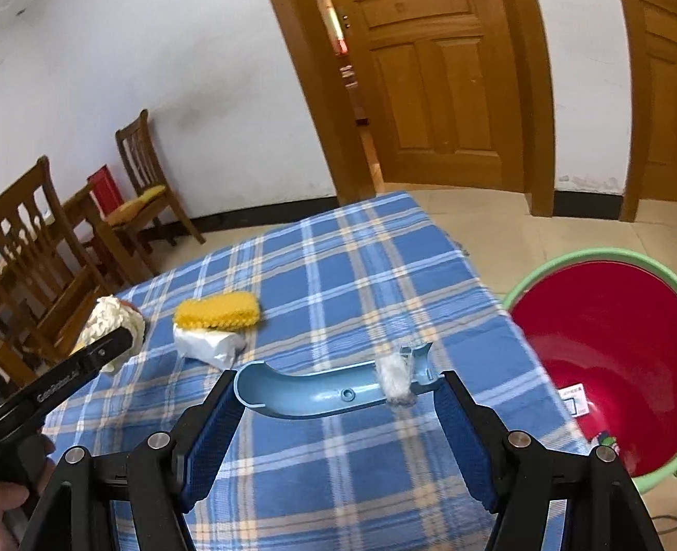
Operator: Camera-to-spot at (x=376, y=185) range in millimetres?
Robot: Approx. 1725mm.
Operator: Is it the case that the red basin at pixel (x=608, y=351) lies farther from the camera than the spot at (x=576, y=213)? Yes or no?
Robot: No.
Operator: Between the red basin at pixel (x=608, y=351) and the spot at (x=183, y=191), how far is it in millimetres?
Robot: Approx. 2077mm.
